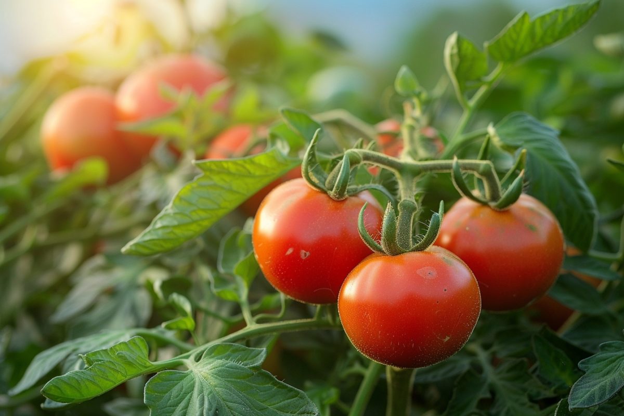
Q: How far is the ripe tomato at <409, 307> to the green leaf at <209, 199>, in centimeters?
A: 11.2
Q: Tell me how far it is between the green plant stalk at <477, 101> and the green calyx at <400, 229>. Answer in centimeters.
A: 12.1
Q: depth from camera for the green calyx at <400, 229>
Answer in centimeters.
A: 38.8
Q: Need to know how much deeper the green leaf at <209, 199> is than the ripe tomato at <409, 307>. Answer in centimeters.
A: 5.9
